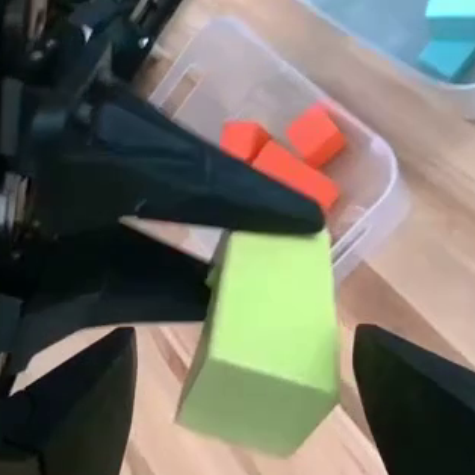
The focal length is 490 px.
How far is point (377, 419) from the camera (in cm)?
9.5
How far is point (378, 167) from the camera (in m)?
0.360
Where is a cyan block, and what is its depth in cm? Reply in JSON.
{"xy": [472, 12], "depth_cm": 29.0}
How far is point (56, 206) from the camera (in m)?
0.121
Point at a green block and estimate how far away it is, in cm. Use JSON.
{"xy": [260, 394], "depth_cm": 10.6}
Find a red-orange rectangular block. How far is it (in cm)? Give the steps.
Location: (277, 162)
Opposite edges: (260, 151), (334, 201)
Span in the image = sqrt((334 - 260)^2 + (201 - 151)^2) = 89 px
Real span: about 6.7 cm
Depth = focal length * real span / span in the image = 490 * 6.7 / 89 = 36.9 cm
